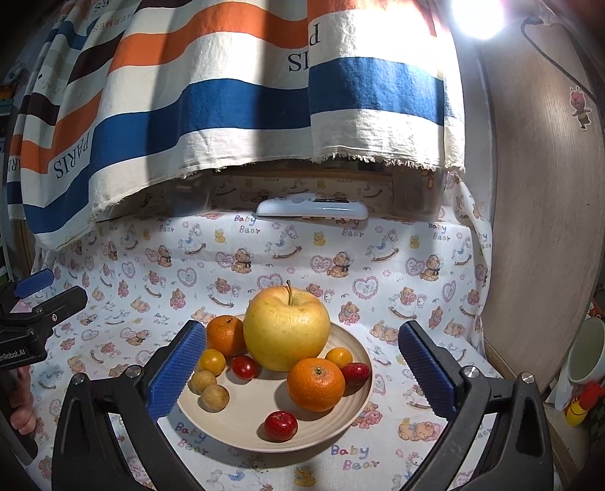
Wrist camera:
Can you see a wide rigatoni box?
No
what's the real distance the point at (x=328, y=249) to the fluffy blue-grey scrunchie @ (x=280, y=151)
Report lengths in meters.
This image doesn't seem to have a fluffy blue-grey scrunchie in it.
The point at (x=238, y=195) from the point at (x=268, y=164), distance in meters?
0.090 m
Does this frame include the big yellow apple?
Yes
